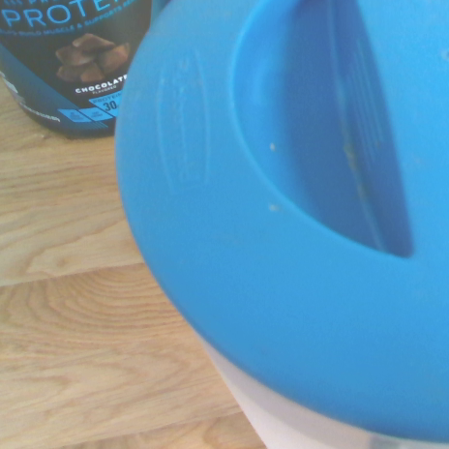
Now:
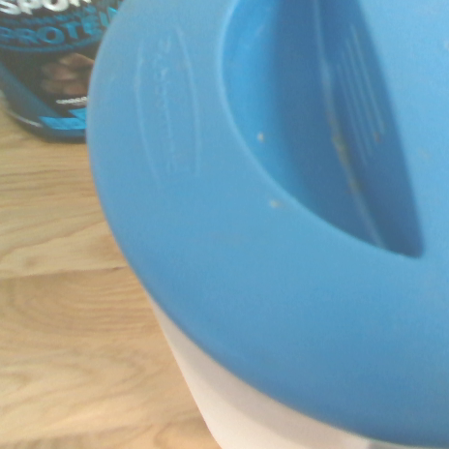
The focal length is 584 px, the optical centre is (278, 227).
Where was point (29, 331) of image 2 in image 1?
[66, 332]
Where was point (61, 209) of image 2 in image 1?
[89, 205]
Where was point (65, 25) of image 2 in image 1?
[74, 2]
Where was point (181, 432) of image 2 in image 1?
[232, 427]
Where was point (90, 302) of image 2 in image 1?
[126, 297]
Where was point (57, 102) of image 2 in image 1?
[75, 91]
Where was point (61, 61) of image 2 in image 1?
[74, 44]
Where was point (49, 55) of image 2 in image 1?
[61, 39]
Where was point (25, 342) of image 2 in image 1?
[62, 343]
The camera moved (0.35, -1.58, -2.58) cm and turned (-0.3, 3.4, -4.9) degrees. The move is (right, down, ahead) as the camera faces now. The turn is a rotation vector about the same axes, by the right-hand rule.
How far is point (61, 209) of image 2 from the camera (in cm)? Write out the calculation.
Same point in image 1: (89, 205)
Lens distortion: small
With the camera's turn undone = (89, 205) rotated by (0.3, -3.4, 4.9) degrees = (53, 184)
Shift in y = 184 - 209 = -25 px
Pixels from centre = 184 - 227 = -43 px
Depth = (focal length · move down - pixels from centre · move ahead) / shift = (584 · (-1.58) - (-43) · (-2.58)) / (-25) = (-922.72 - 110.94) / (-25) = -1033.66 / (-25) = 41.3 cm
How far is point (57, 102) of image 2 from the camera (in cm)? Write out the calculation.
Same point in image 1: (75, 91)
Lens distortion: small
With the camera's turn undone = (75, 91) rotated by (0.3, -3.4, 4.9) degrees = (48, 66)
Shift in y = 66 - 102 = -36 px
Pixels from centre = 66 - 227 = -161 px
Depth = (focal length · move down - pixels from centre · move ahead) / shift = (584 · (-1.58) - (-161) · (-2.58)) / (-36) = (-922.72 - 415.38) / (-36) = -1338.1 / (-36) = 37.2 cm
